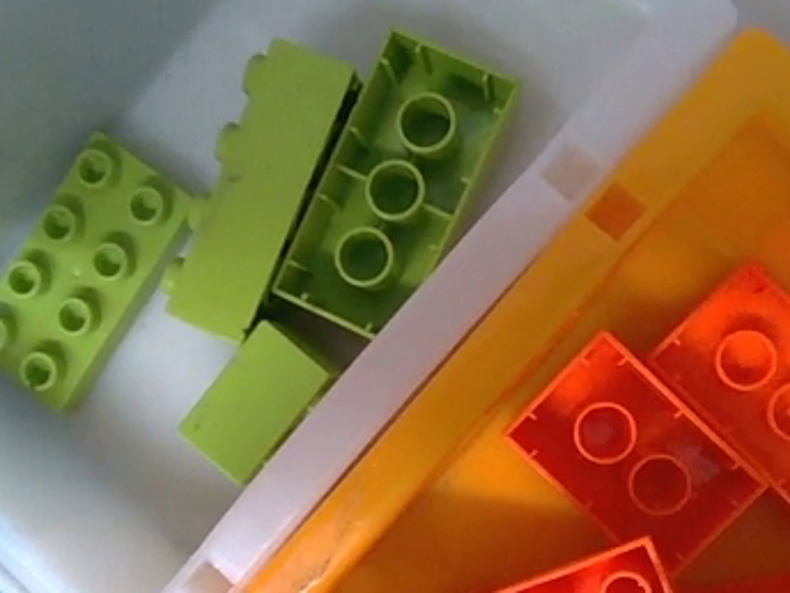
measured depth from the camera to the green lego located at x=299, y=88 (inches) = 8
